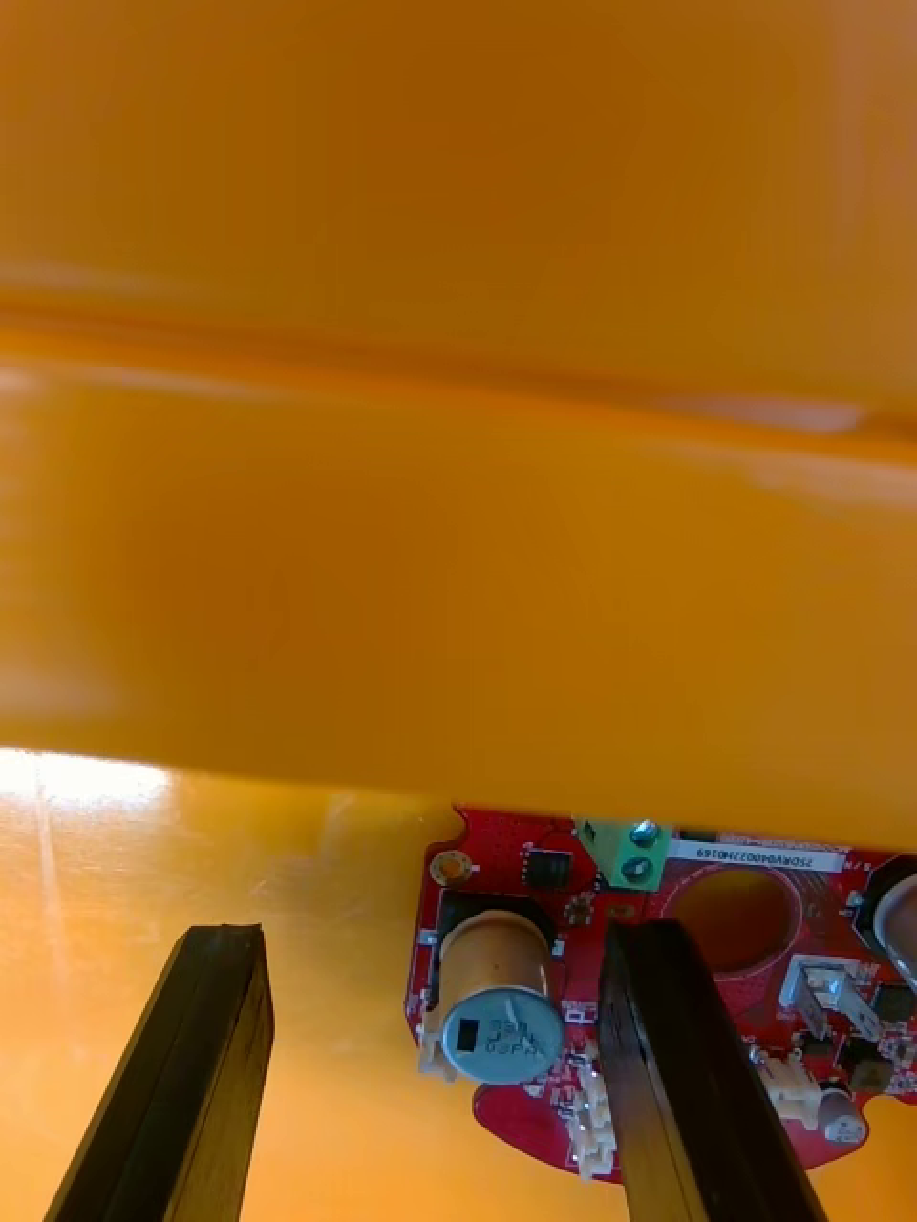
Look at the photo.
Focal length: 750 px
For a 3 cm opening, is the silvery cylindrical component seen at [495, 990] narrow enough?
Yes.

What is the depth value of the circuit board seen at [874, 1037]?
It's roughly 11 cm from the lens.

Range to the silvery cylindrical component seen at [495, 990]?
Around 9 cm.

